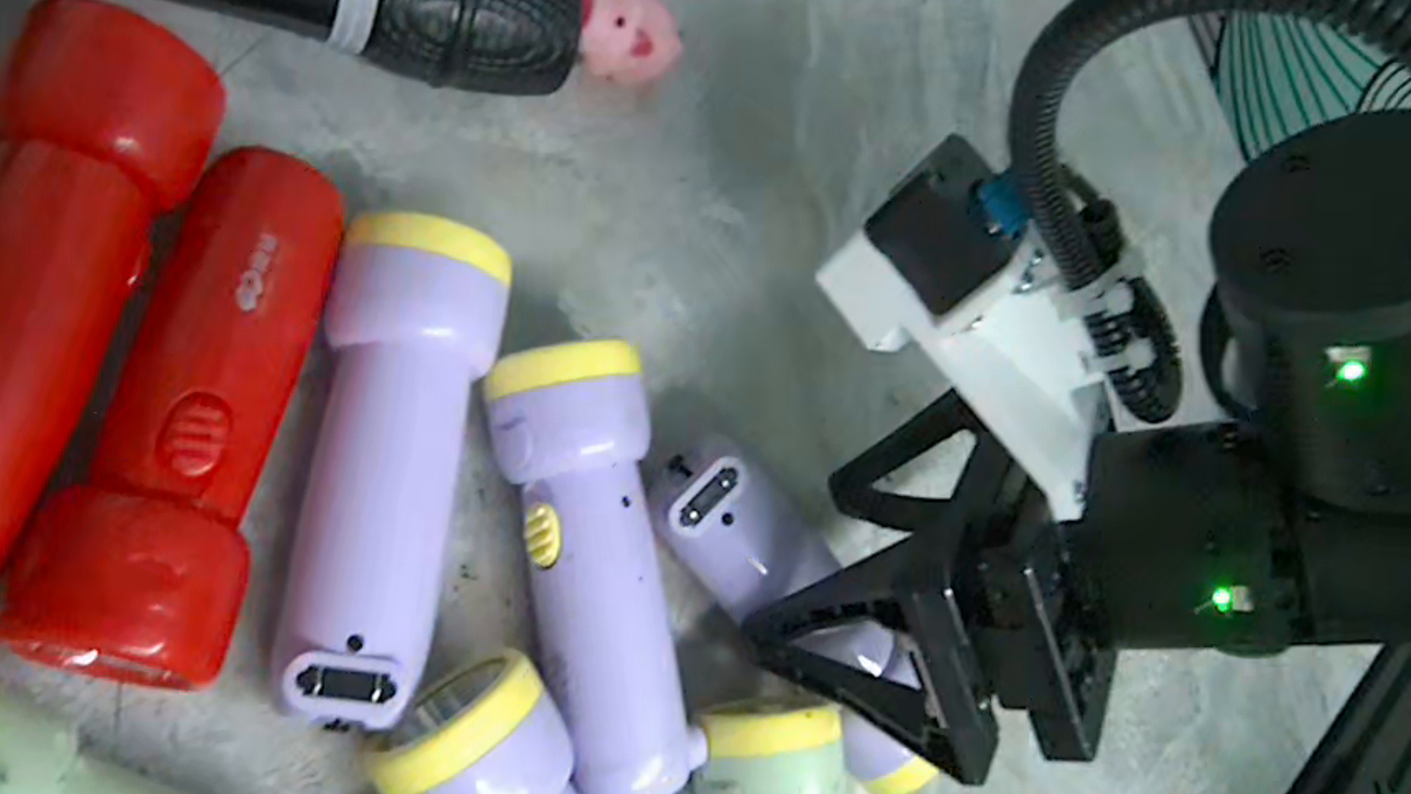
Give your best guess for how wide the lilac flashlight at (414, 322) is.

Approximately 36 millimetres.

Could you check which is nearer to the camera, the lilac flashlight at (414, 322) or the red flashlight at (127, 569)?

The red flashlight.

